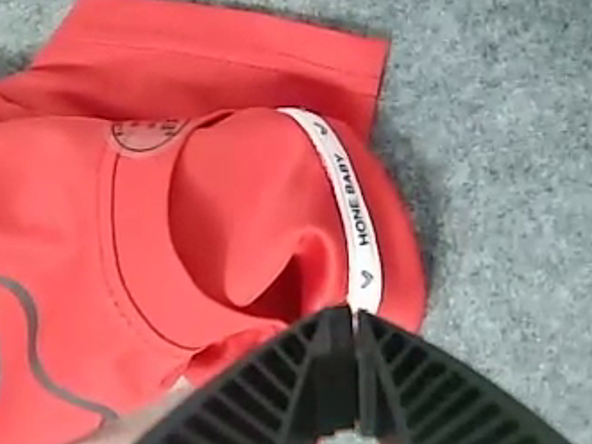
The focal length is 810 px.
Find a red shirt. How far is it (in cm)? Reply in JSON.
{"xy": [49, 224], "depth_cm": 21.8}
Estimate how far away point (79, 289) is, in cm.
21.6
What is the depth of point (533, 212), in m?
0.252
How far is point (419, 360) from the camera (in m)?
0.114
